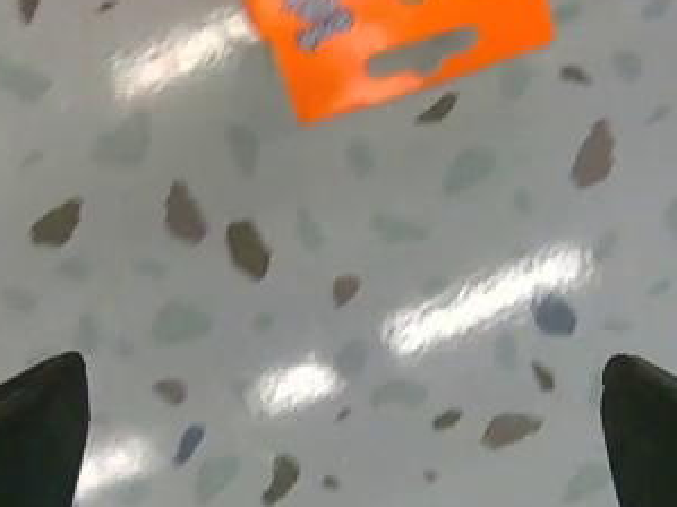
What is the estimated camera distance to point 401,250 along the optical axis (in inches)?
11.45

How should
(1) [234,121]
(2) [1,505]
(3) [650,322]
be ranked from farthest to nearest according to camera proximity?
(3) [650,322] > (1) [234,121] > (2) [1,505]

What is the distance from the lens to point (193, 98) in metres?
0.277

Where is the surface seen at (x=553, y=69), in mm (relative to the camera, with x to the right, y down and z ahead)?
(68, -58, 283)

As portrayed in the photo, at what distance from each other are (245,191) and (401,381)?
8.2 cm

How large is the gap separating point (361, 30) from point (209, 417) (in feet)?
0.482

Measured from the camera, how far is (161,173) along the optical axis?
0.922ft

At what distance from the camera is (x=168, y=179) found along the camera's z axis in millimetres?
282

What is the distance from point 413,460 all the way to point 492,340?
0.050 metres

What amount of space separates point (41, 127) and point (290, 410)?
0.121 metres

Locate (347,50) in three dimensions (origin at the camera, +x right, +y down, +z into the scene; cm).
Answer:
(0.2, -4.8, 21.1)

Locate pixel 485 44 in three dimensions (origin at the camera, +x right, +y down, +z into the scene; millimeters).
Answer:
(35, -50, 215)

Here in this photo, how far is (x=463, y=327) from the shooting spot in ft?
0.976

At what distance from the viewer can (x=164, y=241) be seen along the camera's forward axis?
28.5 cm

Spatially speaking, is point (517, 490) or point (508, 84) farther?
point (517, 490)

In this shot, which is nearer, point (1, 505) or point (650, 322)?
point (1, 505)

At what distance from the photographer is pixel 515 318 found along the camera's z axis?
29.8 cm

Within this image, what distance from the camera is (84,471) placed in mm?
299

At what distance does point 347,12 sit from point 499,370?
0.469 ft

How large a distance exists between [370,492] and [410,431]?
0.086 ft

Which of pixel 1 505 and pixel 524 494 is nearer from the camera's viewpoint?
pixel 1 505

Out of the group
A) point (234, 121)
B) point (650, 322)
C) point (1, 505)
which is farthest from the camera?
point (650, 322)

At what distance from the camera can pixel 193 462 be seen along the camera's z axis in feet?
0.987
